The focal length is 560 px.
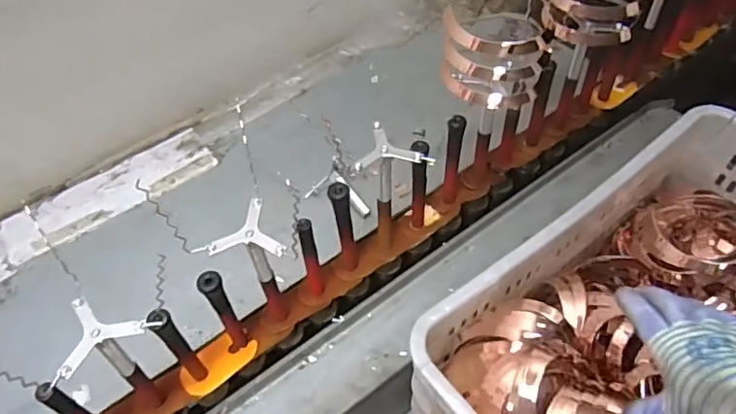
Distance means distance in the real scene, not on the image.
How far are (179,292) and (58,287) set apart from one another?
0.526ft

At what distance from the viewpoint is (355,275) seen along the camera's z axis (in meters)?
0.679

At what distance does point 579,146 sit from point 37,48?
29.40 inches

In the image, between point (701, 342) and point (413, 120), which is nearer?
point (701, 342)

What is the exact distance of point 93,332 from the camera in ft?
1.501

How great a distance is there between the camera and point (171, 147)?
0.843 meters

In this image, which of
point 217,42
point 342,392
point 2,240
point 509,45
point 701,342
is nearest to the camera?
point 701,342

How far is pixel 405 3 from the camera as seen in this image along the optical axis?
0.994 meters

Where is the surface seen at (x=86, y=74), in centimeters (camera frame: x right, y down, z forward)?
(-38.0, -17.9, 75.1)

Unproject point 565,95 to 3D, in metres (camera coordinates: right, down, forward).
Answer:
(0.271, -0.152, 0.761)

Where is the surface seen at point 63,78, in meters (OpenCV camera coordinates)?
(-0.402, -0.170, 0.733)

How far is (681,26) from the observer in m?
0.879

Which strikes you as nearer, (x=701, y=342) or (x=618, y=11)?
(x=701, y=342)

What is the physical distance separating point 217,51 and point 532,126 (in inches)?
18.94

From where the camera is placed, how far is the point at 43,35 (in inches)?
26.97

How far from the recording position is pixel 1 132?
0.716m

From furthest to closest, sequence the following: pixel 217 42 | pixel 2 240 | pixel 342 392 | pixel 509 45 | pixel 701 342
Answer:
pixel 217 42
pixel 2 240
pixel 342 392
pixel 509 45
pixel 701 342

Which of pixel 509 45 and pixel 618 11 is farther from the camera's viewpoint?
pixel 618 11

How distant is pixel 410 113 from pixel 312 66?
0.184 meters

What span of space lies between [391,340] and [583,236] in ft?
0.853

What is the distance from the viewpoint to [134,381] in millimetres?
574

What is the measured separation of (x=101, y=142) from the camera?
2.668 feet

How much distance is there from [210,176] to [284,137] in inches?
4.79
